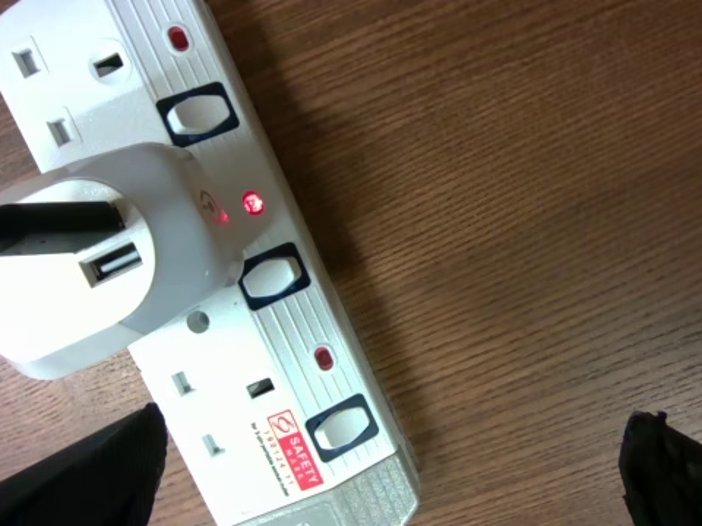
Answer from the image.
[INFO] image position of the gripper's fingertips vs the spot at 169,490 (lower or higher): Higher
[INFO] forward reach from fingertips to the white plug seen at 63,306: 0.026 metres
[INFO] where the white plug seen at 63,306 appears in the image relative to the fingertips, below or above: Above
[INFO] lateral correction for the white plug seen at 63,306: Left: 0.080 metres
